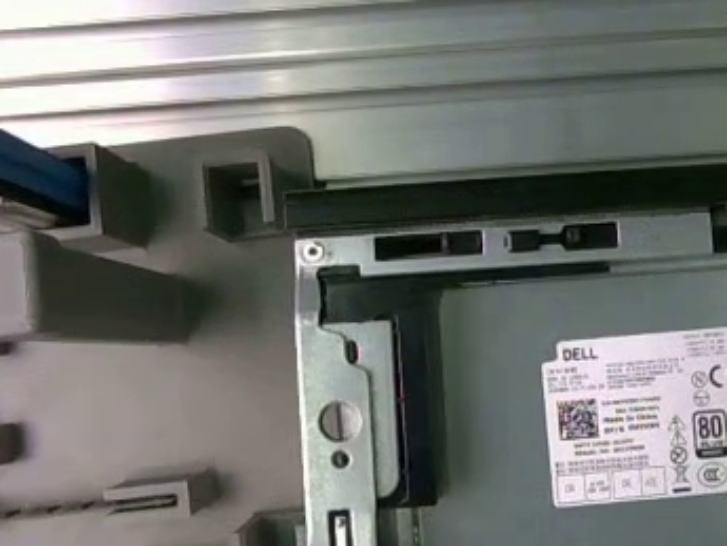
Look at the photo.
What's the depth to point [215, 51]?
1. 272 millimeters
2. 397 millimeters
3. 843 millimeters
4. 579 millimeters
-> 2
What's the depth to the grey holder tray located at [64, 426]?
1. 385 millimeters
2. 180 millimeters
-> 1
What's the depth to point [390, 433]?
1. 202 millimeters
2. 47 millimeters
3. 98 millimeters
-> 1
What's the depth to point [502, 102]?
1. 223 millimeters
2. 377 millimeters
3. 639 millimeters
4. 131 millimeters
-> 2
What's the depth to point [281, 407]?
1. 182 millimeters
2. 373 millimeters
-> 2
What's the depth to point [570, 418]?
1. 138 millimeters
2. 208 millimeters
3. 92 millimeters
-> 2
